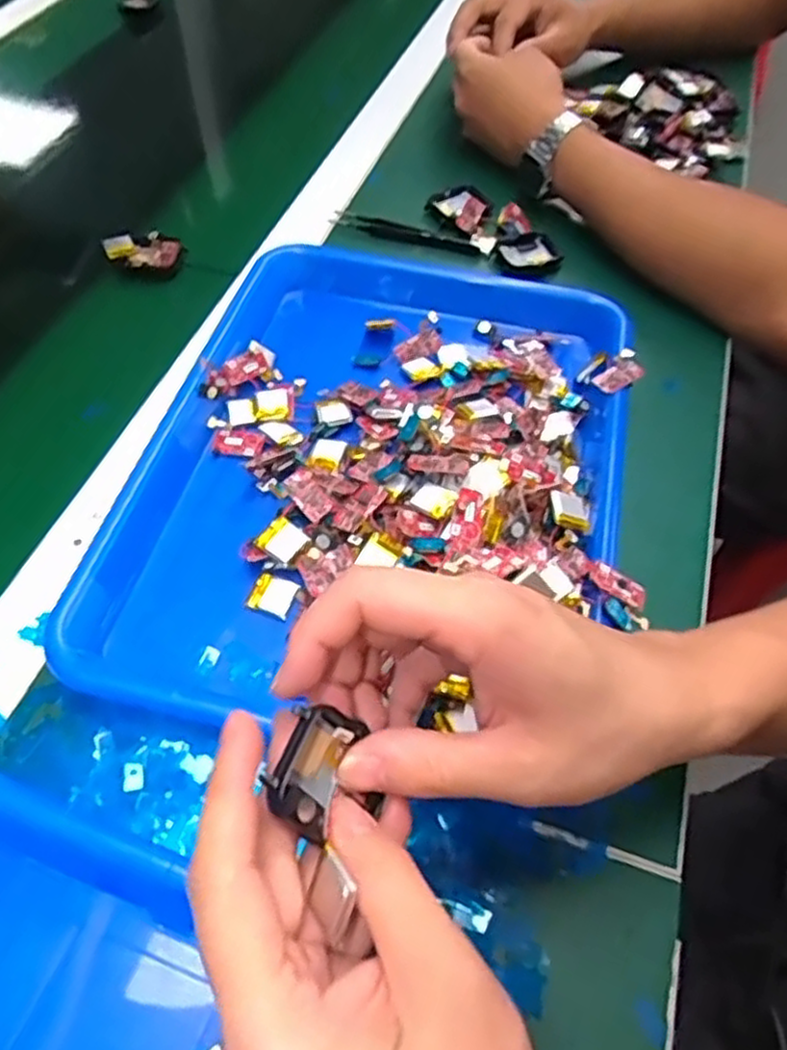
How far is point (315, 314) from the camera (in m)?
0.390
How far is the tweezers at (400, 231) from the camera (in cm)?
56.8
